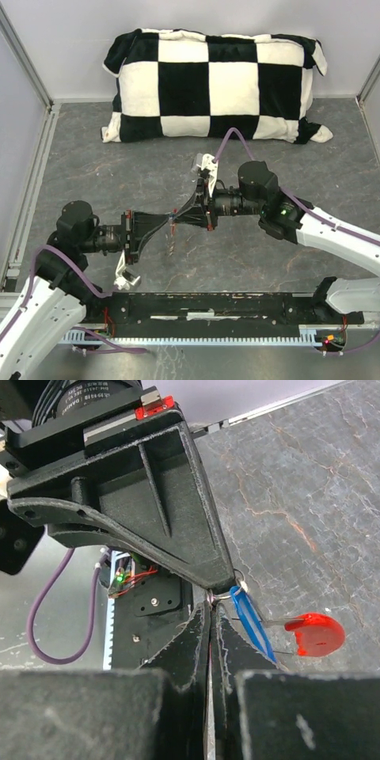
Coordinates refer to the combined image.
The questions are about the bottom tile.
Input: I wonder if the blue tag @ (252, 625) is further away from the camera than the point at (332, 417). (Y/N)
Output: N
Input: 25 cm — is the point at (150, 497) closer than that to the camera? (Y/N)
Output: Y
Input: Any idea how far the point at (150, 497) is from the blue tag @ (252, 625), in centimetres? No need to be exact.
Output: It's about 8 cm.
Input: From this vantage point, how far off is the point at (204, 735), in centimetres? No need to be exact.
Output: The point at (204, 735) sits about 6 cm away.
